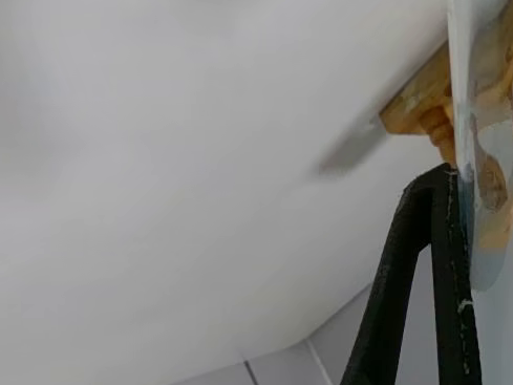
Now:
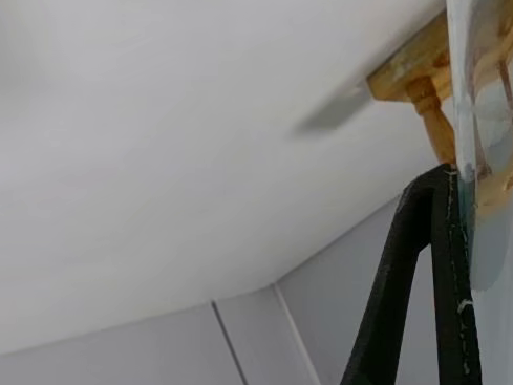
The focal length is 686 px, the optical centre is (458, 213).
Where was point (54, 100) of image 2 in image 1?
[69, 149]
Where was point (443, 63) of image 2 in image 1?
[449, 83]
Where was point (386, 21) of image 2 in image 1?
[393, 52]
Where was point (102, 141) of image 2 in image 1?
[120, 190]
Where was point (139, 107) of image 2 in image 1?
[154, 153]
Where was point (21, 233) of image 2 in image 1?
[47, 293]
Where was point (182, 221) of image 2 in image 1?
[207, 275]
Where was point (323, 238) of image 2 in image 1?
[351, 288]
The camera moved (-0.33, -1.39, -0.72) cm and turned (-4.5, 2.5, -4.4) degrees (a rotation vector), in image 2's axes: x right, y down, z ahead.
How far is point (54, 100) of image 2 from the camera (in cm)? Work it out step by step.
Same point in image 1: (69, 149)
Lens distortion: small
Corrected for the turn = (69, 149) rotated by (4.5, -2.5, 4.4) degrees = (32, 60)
Parallax in y = 60 - 100 = -40 px
Pixels from centre = 60 - 213 = -153 px
Depth = (focal length × move down - pixels from centre × move ahead) / parallax = (686 × (-1.39) - (-153) × (-0.72)) / (-40) = (-953.54 - 110.16) / (-40) = -1063.7 / (-40) = 26.6 cm
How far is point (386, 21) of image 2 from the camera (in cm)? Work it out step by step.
Same point in image 1: (393, 52)
Lens distortion: small
Corrected for the turn = (393, 52) rotated by (4.5, -2.5, 4.4) degrees = (376, -13)
Parallax in y = -13 - 21 = -34 px
Pixels from centre = -13 - 213 = -226 px
Depth = (focal length × move down - pixels from centre × move ahead) / parallax = (686 × (-1.39) - (-226) × (-0.72)) / (-34) = (-953.54 - 162.72) / (-34) = -1116.26 / (-34) = 32.8 cm
